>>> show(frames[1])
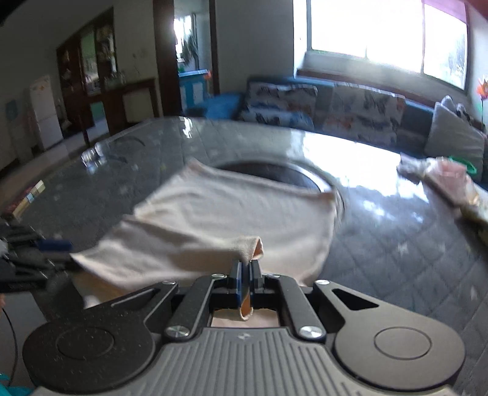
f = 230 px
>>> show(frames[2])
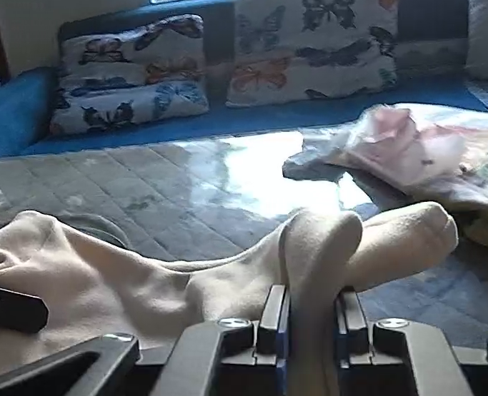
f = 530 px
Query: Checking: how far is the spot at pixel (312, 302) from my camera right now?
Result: About 12.5 centimeters.
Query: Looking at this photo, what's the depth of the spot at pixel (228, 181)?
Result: About 62.3 centimeters.
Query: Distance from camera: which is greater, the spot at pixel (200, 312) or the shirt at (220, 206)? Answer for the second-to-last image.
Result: The shirt at (220, 206).
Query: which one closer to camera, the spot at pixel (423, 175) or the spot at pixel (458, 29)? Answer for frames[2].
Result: The spot at pixel (423, 175).
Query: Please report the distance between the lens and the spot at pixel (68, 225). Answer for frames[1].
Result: About 31.9 centimeters.
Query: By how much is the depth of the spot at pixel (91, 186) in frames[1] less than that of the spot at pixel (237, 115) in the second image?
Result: 138.6 centimeters.
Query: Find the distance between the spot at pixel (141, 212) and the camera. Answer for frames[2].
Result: About 59.2 centimeters.
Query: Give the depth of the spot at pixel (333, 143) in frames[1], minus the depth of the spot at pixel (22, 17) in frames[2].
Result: -165.6 centimeters.
